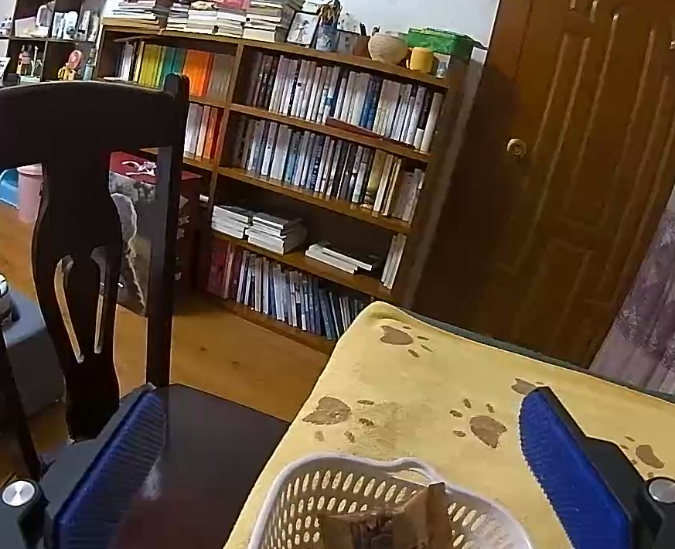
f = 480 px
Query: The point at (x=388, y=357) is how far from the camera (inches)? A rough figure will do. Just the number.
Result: 19
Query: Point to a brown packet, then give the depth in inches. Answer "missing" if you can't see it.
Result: (x=388, y=539), 9 inches
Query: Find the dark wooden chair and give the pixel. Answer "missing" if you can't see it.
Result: (x=72, y=220)
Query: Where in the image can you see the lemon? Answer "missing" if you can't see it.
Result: missing
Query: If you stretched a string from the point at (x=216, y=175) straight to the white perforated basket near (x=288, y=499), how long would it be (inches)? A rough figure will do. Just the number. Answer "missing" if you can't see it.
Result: 69
